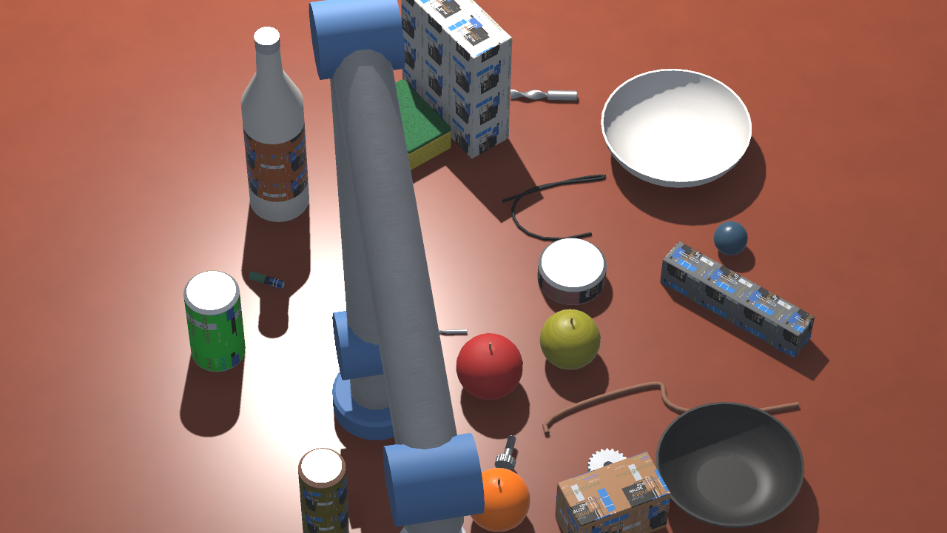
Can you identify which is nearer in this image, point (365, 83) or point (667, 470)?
point (365, 83)

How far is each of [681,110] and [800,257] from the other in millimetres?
274

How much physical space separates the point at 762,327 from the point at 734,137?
311 mm

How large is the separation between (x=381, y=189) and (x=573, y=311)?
56.1 cm

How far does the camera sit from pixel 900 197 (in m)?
3.137

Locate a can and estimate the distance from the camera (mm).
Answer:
(214, 320), 2868 mm

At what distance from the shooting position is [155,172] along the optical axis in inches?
123.92

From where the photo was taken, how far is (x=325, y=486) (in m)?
2.698

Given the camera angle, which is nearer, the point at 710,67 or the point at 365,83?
the point at 365,83

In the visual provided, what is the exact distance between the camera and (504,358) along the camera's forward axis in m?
2.885

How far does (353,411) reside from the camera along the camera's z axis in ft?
9.439

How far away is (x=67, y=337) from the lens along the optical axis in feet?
9.782

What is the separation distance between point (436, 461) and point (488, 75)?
2.697 ft

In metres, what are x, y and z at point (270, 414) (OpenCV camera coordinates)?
(-0.243, 0.177, 2.915)

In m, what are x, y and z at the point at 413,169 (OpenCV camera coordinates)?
(-0.078, -0.125, 3.155)

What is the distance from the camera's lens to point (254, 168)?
303.2 cm

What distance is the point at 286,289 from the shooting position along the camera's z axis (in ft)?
9.946

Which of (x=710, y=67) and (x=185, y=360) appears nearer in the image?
(x=185, y=360)
